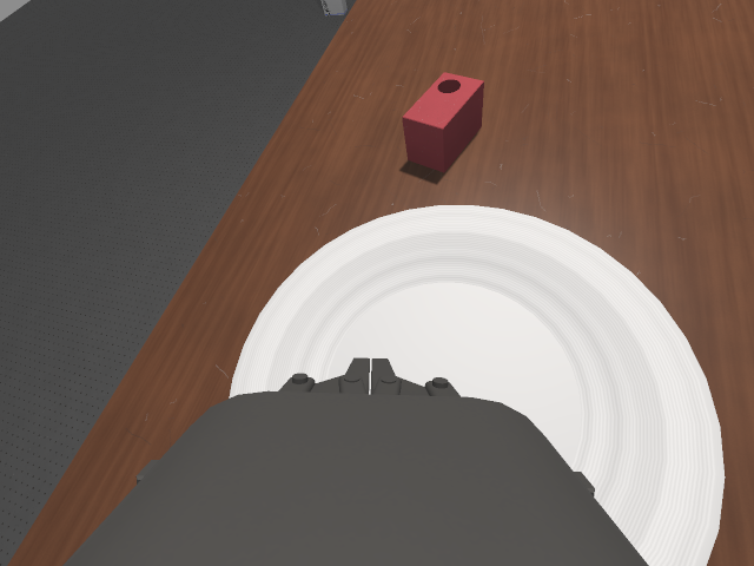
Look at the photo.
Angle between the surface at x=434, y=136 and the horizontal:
90°
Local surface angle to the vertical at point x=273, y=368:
69°
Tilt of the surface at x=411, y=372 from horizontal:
0°
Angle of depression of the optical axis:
57°
